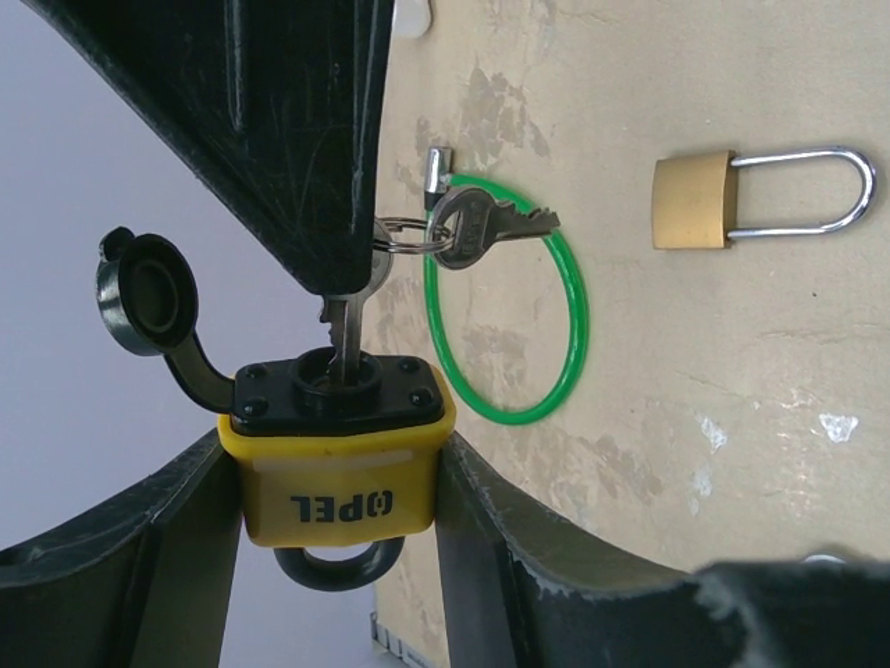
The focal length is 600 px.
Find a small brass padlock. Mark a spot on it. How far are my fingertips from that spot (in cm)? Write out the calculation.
Where the fingertips would meet: at (339, 437), depth ≈ 14.8 cm
Small brass padlock: at (696, 180), depth ≈ 35.5 cm
Ahead = object depth − fingertip depth = 35.5 − 14.8 = 20.7 cm
Right of the fingertips ≈ 20.2 cm
Down from the fingertips ≈ -11.9 cm
Straight-line distance = √(ahead² + right² + down²) = √(20.7² + 20.2² + (-11.9)²) = 31.3 cm
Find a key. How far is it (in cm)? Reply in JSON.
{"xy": [340, 305], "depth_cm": 12.0}
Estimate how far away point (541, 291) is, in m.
0.486
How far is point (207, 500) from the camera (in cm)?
10.3
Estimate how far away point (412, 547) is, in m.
0.698
